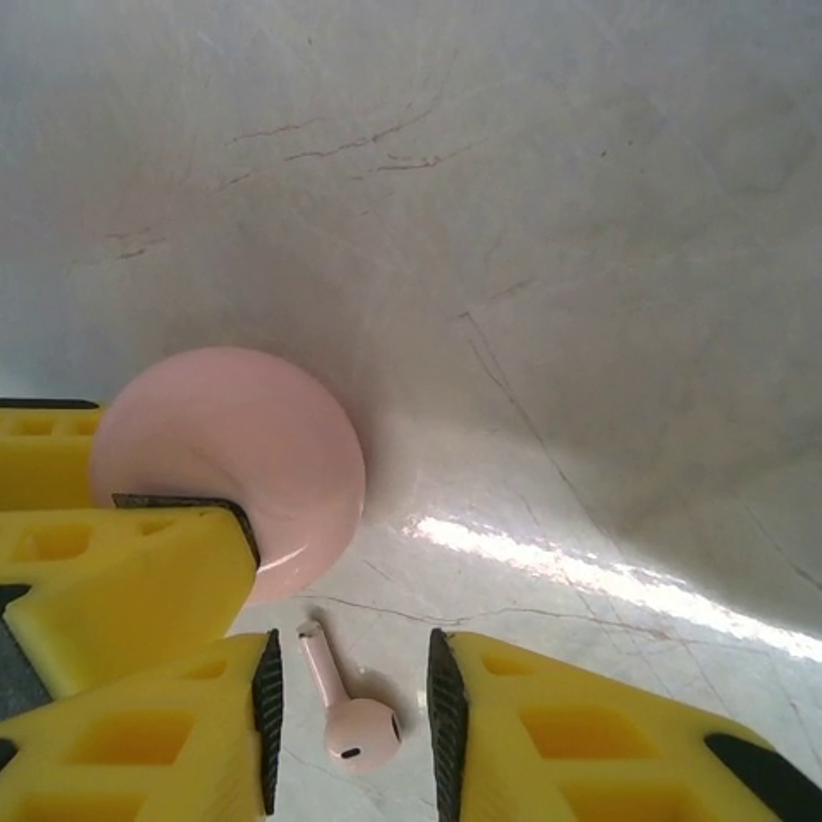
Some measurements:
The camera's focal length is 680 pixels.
If I poke the right side of the round pink disc, as seen in the image, does it move closer to the small pink earbud seen at (360, 732)?
[a] no
[b] yes
a
If pixel rows were numbered from the bottom of the photo upward, which of the small pink earbud seen at (360, 732) or the round pink disc would sit on a lower-numbered row?
[a] the small pink earbud
[b] the round pink disc
a
If the photo were flipped upside down, which of the round pink disc or the small pink earbud seen at (360, 732) would end up nearer the top edge?
[a] the round pink disc
[b] the small pink earbud
b
If the box drawn around the small pink earbud seen at (360, 732) is expanded until it covers the round pink disc too, which vertical edge of the box stays where it was, the left or right one?
[a] left
[b] right
b
